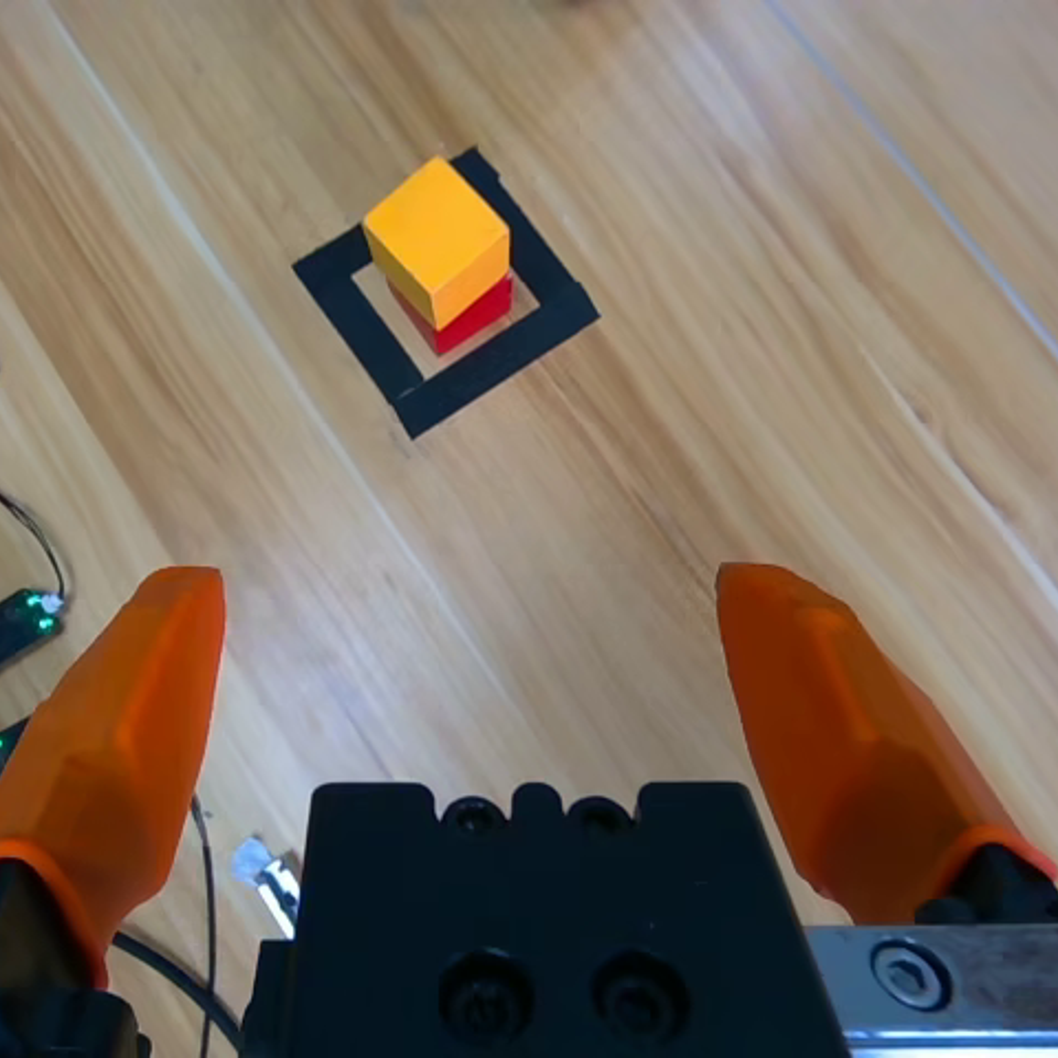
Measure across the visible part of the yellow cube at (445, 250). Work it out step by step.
Actual span ≈ 5.0 cm
Endpoints: (393, 190), (481, 292)
Apparent span = √((481 - 393)² + (292 - 190)²) = 135 px
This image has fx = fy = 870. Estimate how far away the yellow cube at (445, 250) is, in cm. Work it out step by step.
Distance from the camera = focal length × actual span / apparent span = 870 × 5.0 / 135 = 32.2 cm
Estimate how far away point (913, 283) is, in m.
0.38
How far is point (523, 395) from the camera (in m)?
0.39
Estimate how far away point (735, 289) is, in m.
0.39
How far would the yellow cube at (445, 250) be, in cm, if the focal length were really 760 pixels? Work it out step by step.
Distance from the camera = focal length × actual span / apparent span = 760 × 5.0 / 135 = 28.1 cm
